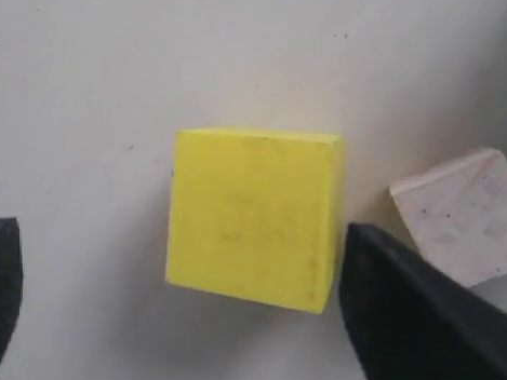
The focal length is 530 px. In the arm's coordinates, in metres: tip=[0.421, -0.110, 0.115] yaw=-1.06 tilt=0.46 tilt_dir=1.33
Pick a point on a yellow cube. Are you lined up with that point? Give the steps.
Yellow cube: at (256, 193)
Where the gripper would land: (257, 199)
Error right in the picture: about 0.000 m
Error up in the picture: about 0.001 m
Picture right, in the arm's axes = (cos(yaw), sin(yaw)) = (cos(-1.06), sin(-1.06)) = (0.489, -0.872)
Picture up, in the arm's axes = (-sin(yaw), cos(yaw)) = (0.872, 0.489)
Move = error right * picture right + error up * picture up = 0.000 * (0.489, -0.872) + 0.001 * (0.872, 0.489) = (0.001, 0.000) m
New position = tip + move = (0.421, -0.110) + (0.001, 0.000) = (0.422, -0.110) m
Length of the move = sqrt(0.001^2 + 0.000^2) = 0.001 m
Lined up (within 0.02 m)? 0.001 < 0.02, so yes
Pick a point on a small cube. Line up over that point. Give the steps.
Small cube: at (463, 209)
Where the gripper would land: (257, 199)
Error right in the picture: about 0.068 m
Error up in the picture: about -0.004 m
Picture right, in the arm's axes = (cos(yaw), sin(yaw)) = (cos(-1.06), sin(-1.06)) = (0.489, -0.872)
Picture up, in the arm's axes = (-sin(yaw), cos(yaw)) = (0.872, 0.489)
Move = error right * picture right + error up * picture up = 0.068 * (0.489, -0.872) + (-0.004) * (0.872, 0.489) = (0.030, -0.061) m
New position = tip + move = (0.421, -0.110) + (0.030, -0.061) = (0.451, -0.171) m
Length of the move = sqrt(0.030^2 + (-0.061)^2) = 0.068 m
Lined up before the move (within 0.02 m)? 0.068 >= 0.02, so no
